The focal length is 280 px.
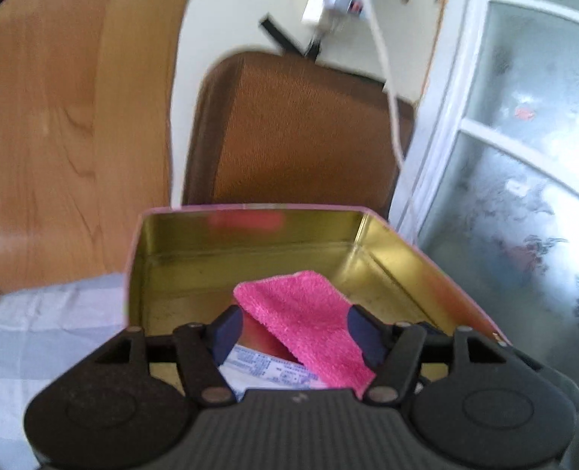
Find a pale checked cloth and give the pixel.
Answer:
[47, 326]

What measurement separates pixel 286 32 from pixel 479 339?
0.348m

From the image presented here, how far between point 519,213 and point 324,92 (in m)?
0.333

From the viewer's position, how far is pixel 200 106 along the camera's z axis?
0.267 meters

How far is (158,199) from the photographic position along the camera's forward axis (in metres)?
0.311

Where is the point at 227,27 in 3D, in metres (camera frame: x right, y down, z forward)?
(-0.071, -0.230, 0.242)

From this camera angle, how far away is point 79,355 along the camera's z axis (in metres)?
0.176

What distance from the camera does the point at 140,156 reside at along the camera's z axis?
0.275 metres

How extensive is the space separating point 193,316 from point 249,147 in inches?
7.48

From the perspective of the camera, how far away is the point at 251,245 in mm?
330

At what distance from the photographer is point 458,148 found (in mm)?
394

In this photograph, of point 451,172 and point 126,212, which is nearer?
point 126,212

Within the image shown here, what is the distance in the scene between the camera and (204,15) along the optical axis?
22.3cm

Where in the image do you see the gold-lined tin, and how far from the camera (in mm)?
[255, 250], 335 mm

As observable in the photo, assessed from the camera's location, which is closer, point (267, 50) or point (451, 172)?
point (267, 50)

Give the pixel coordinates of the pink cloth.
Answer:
[307,326]

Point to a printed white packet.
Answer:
[262, 371]

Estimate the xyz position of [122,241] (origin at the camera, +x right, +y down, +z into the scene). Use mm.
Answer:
(-210, 6, 306)

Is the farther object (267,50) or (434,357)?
(267,50)

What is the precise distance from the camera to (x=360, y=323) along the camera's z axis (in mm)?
117

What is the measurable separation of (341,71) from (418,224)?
0.295 meters
